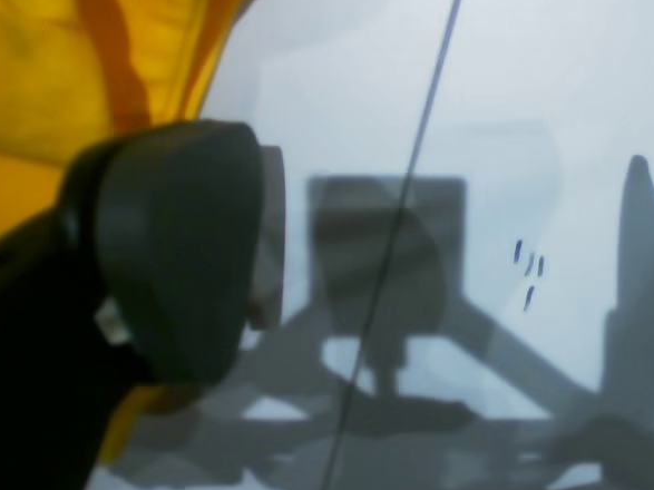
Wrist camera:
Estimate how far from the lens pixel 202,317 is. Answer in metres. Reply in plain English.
From the viewpoint of this photo, pixel 202,317 is 0.083 metres away.
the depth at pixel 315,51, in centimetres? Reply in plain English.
In this image, the depth of pixel 315,51 is roughly 13.6 centimetres.
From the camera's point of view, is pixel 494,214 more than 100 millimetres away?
Yes.
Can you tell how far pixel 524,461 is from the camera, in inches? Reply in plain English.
The distance from the camera to pixel 524,461 is 6.3 inches.
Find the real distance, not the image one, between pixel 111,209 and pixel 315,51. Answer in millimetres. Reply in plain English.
The distance from pixel 111,209 to pixel 315,51 is 79 millimetres.
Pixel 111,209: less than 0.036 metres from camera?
No.
